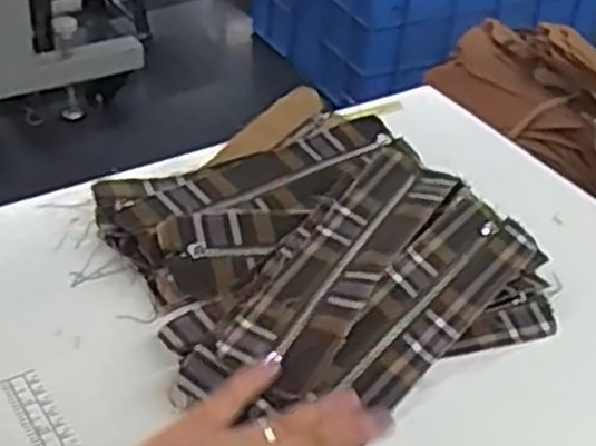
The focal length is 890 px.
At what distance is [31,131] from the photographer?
7.061 feet

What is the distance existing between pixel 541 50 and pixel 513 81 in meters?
0.06

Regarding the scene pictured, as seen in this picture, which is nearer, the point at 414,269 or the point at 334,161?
the point at 414,269

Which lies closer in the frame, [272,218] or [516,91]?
[272,218]

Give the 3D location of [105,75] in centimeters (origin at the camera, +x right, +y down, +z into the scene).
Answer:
(-44.8, -34.4, 209.3)

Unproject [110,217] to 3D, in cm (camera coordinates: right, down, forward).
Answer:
(-13.5, -0.4, 64.3)

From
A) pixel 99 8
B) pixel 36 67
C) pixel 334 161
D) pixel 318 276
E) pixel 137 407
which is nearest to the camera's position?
pixel 137 407

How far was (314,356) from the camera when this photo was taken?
55.0cm

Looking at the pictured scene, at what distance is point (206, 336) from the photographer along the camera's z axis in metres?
0.55

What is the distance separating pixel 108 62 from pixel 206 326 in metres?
1.61

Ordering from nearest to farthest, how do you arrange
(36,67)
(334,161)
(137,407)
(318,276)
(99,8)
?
(137,407) < (318,276) < (334,161) < (36,67) < (99,8)

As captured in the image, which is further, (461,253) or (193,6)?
(193,6)

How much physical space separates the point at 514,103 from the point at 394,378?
0.72 m

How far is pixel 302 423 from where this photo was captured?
459 millimetres

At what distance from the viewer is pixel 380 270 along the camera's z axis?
0.61 meters

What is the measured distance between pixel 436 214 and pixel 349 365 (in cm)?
15.4

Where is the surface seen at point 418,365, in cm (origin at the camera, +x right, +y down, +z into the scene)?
(7.9, 9.4, 57.7)

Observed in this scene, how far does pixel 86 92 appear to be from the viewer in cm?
213.5

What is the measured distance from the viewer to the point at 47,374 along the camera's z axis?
561mm

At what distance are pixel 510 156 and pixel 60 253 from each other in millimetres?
388

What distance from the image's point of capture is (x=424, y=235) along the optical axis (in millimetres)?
638

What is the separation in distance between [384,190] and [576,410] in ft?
0.72

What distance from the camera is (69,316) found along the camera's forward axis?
591 millimetres
